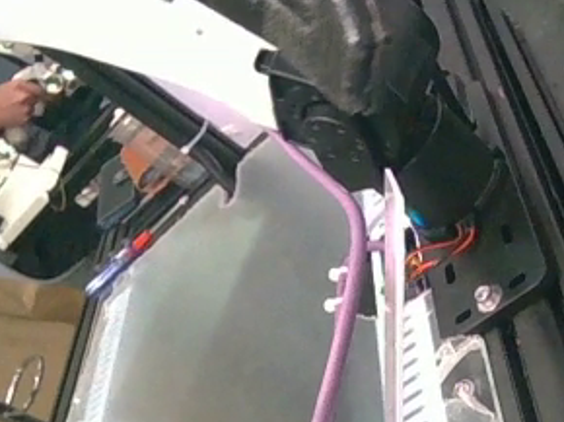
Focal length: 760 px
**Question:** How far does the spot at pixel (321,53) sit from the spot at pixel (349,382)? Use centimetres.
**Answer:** 35.1 cm

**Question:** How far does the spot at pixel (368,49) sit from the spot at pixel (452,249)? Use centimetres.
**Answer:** 32.9 cm

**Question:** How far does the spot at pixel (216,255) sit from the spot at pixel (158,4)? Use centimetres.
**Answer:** 34.9 cm

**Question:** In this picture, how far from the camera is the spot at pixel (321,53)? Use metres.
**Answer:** 0.123 m

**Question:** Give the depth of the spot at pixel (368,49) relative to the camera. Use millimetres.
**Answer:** 109 mm

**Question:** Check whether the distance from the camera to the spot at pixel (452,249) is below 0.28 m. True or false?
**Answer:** false

